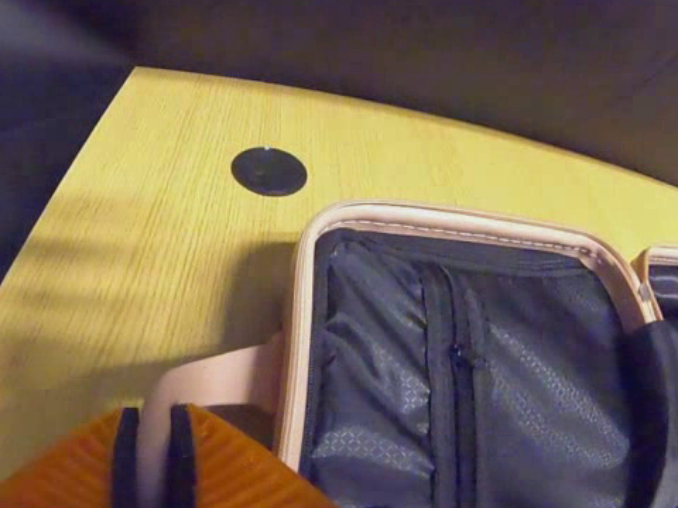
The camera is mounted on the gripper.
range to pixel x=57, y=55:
11.6 inches.
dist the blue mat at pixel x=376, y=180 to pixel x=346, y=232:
Not in the image.
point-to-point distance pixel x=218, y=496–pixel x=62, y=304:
6.3 inches.
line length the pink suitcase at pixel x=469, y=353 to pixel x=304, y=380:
3.3 inches.
